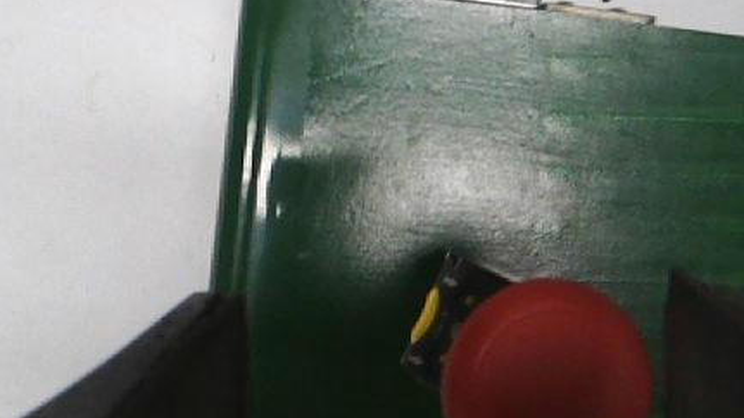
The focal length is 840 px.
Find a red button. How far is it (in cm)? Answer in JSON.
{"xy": [548, 377], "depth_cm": 15.5}
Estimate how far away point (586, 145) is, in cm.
22.8
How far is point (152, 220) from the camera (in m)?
0.28
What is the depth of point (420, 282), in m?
0.22
